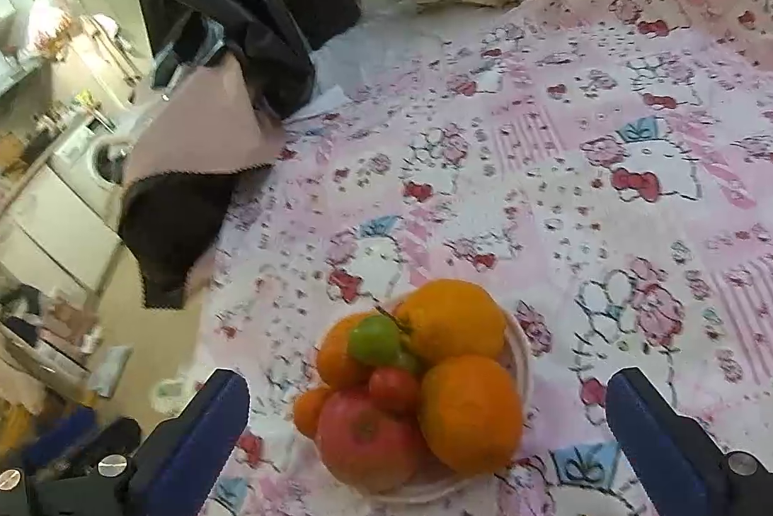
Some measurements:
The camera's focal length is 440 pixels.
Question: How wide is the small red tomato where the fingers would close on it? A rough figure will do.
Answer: 33 millimeters, roughly.

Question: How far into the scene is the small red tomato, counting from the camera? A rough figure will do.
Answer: The camera is 267 millimeters from the small red tomato.

